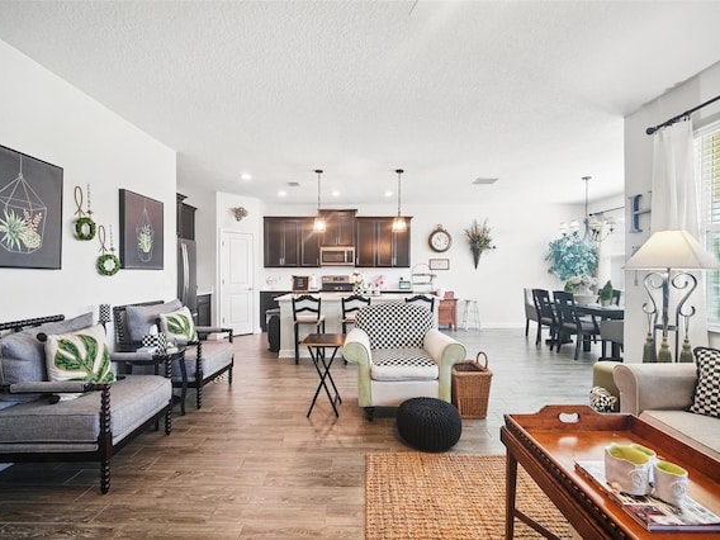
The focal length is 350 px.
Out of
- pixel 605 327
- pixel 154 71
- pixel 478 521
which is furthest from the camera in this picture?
pixel 605 327

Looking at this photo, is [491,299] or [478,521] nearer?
[478,521]

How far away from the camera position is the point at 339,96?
10.1 feet

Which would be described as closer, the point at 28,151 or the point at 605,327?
the point at 28,151

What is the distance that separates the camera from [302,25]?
2186 millimetres

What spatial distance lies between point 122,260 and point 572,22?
4.15 metres

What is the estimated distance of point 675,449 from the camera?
4.91 feet

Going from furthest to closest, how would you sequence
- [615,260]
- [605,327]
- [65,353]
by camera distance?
[615,260] → [605,327] → [65,353]

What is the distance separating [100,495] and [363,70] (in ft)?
11.0

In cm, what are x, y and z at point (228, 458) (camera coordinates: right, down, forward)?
(-94, 135, 251)

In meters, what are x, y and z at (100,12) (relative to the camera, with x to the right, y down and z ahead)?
(-1.54, -1.53, 2.07)

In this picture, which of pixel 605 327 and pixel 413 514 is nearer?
pixel 413 514

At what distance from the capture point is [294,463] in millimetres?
2434

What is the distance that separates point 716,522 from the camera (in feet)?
3.50

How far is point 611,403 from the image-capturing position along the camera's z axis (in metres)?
2.48

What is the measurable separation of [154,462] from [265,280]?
5699 millimetres

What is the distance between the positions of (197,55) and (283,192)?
14.4 ft

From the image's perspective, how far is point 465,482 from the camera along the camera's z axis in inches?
87.0

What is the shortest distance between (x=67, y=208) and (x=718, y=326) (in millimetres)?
5278

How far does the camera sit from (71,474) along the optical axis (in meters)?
2.33

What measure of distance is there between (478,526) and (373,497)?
582 millimetres

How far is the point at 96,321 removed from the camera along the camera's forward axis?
3.16 meters

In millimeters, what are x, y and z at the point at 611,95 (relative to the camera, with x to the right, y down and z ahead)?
(2185, -1516, 3069)
